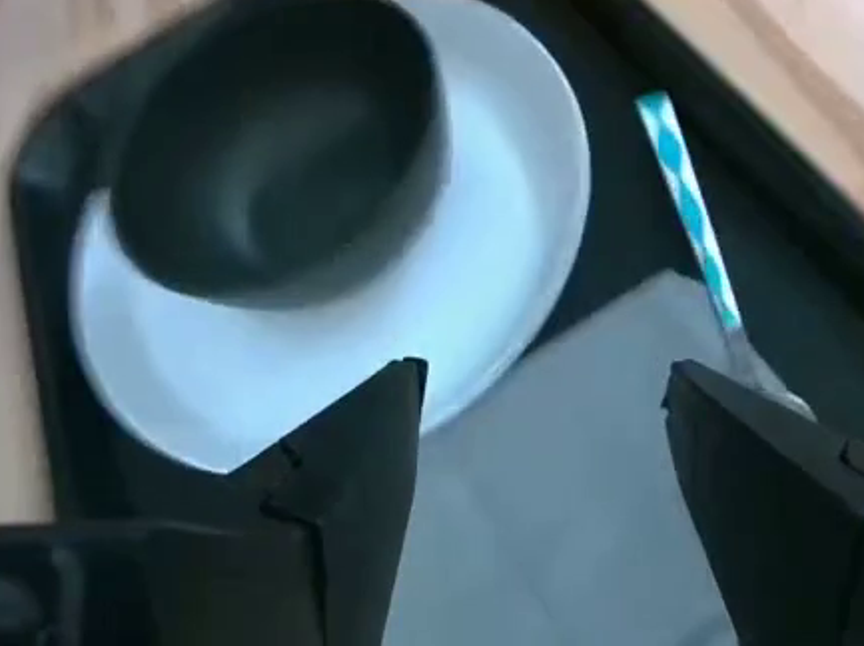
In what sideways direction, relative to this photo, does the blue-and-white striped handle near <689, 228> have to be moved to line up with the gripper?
left
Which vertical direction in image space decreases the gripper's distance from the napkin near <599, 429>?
down
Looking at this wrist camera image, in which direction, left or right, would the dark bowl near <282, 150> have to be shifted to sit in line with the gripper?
right
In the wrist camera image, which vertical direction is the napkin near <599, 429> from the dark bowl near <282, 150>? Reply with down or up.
down
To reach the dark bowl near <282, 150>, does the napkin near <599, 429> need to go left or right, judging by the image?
left
